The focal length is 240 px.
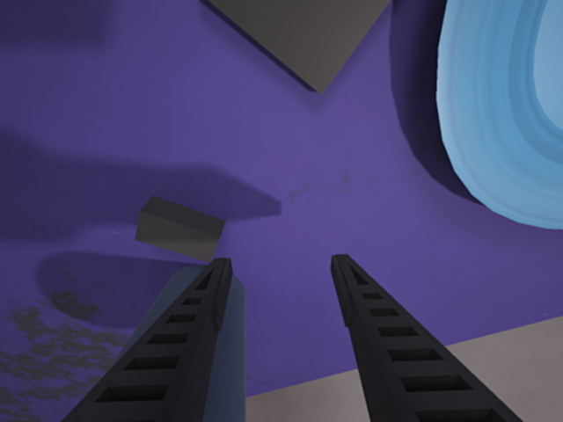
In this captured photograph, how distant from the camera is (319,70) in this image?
0.313 ft

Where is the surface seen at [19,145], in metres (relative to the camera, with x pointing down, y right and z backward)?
(-0.032, -0.127, -0.118)

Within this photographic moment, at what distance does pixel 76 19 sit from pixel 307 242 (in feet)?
0.473

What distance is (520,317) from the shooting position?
0.640 feet

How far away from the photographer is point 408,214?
141 millimetres

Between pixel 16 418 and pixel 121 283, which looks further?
pixel 16 418

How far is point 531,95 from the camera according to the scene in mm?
102

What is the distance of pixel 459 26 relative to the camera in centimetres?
8.0

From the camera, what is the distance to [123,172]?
0.126 m

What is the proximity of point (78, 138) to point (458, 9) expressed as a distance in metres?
0.161

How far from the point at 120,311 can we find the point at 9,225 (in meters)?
0.091

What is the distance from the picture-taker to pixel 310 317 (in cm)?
19.5

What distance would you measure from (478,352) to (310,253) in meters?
0.412

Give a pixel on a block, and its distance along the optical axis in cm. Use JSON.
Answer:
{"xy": [179, 229], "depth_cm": 12.7}

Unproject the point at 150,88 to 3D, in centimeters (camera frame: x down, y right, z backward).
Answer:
(-5.3, -5.6, -10.5)

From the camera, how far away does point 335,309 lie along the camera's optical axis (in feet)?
0.621

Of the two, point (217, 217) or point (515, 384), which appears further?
point (515, 384)

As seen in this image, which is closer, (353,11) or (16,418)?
(353,11)
